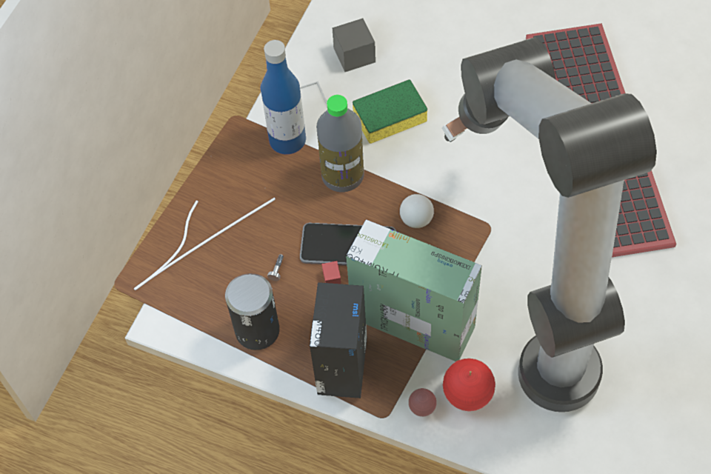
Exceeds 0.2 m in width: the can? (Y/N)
N
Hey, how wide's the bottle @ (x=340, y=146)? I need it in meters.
0.06 m
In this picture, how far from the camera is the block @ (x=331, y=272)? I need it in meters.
1.83 m
